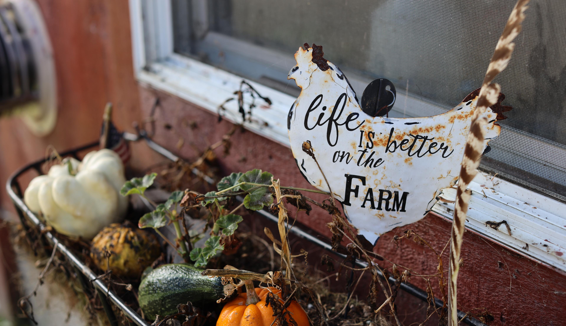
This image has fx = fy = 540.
Let me know whether the white pumpkin seen at (80,193) exceeds 20 cm in width. (Y/N)
N.
What distance is the white pumpkin seen at (80,193) from the camera at? Roughly is fine. Tell me briefly.
Around 61 cm.
Which is farther out, the dried vine stem seen at (282,228) or the small american flag? Tell me briefly.
The small american flag is the farther one.
